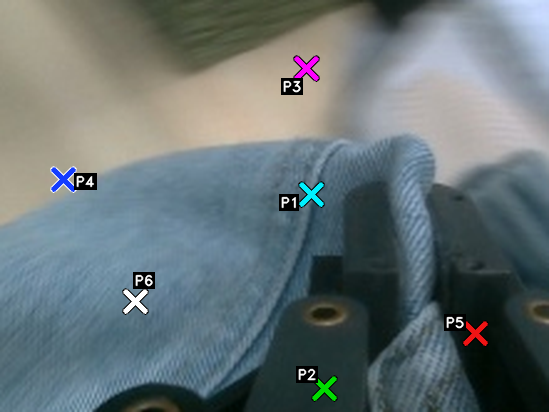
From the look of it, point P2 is 2.2 in from the camera.
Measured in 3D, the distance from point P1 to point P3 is 8.2 in.
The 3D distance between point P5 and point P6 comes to 3.7 in.
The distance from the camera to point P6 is 5.7 in.
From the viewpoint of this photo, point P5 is 2.9 in away.
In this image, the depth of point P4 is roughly 10.8 in.
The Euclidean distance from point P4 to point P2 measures 9.6 in.
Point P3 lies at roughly 12.5 in from the camera.
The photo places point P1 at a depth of 4.9 in.
